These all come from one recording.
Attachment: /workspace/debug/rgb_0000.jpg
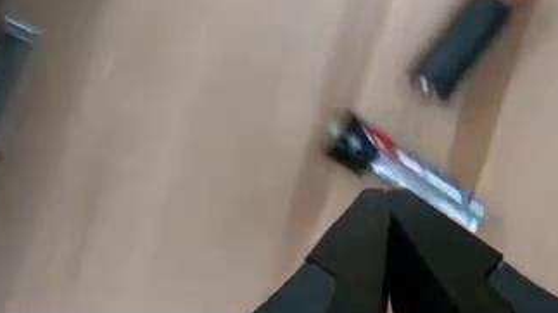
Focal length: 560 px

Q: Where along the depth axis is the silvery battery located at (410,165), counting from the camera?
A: 15.3 centimeters
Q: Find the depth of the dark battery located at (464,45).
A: 14.3 centimeters
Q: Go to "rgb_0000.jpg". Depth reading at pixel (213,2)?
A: 14.4 centimeters
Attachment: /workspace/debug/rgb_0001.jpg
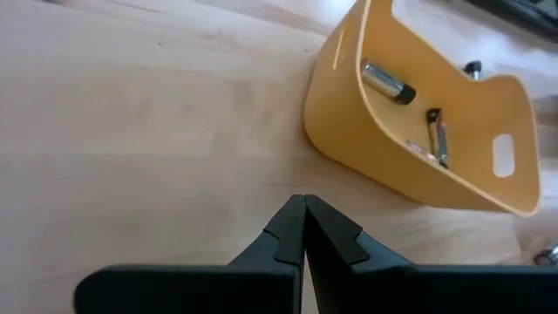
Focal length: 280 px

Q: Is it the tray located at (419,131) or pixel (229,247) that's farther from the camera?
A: the tray located at (419,131)
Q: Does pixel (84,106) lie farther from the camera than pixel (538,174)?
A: nope
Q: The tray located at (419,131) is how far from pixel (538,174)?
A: 7.6 centimeters
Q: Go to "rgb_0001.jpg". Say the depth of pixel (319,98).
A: 14.9 centimeters
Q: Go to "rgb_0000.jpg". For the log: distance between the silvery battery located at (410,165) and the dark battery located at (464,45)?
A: 3.5 centimeters
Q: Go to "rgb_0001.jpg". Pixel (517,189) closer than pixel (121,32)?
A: nope
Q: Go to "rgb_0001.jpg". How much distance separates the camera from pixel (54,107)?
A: 11.4 centimeters
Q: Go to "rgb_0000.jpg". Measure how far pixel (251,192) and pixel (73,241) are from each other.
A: 4.5 centimeters
